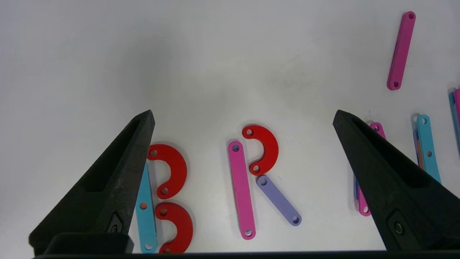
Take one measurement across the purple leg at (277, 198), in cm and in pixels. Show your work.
True span ≈ 8.8 cm
Endpoints: (259, 176), (299, 224)
Apparent span = √((299 − 259)² + (224 − 176)²) = 62 px
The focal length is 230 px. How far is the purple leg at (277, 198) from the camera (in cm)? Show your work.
Depth = focal length × true span ÷ apparent span = 230 × 8.8 ÷ 62 = 32.6 cm
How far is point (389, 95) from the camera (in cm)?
35.4
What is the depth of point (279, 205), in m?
0.317
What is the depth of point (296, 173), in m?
0.327
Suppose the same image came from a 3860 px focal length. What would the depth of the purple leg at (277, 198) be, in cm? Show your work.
Depth = focal length × true span ÷ apparent span = 3860 × 8.8 ÷ 62 = 547.9 cm
